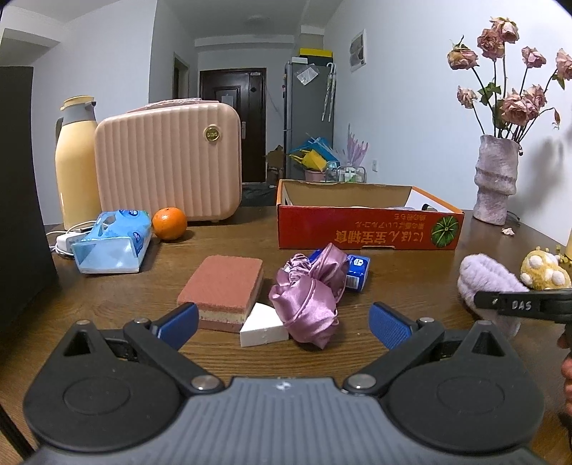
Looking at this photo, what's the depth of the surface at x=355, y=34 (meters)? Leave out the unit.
1.883
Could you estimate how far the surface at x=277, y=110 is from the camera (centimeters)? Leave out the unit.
435.5
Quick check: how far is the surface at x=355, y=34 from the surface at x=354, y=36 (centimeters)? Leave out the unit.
3.6
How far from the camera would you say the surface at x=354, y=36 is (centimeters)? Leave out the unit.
191.9
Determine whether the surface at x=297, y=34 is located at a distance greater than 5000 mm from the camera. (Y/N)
N
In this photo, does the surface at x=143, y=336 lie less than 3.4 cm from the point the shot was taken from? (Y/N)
N
